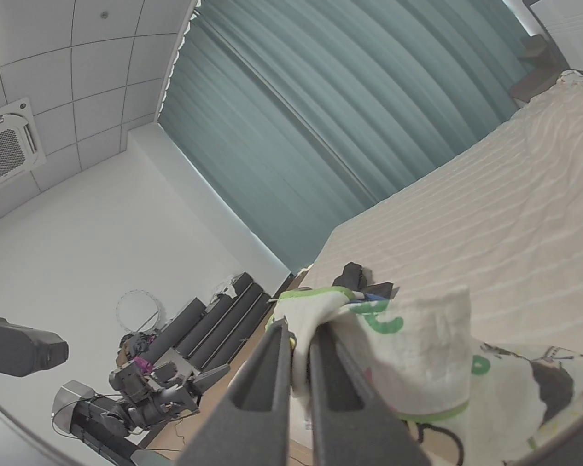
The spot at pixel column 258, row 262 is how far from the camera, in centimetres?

307.0cm

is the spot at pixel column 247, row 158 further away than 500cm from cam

no

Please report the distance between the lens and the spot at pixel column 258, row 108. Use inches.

79.9in

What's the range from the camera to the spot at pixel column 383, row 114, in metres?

1.554m

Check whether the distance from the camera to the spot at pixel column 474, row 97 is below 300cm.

yes

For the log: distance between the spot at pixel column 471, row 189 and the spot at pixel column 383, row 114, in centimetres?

98.3cm

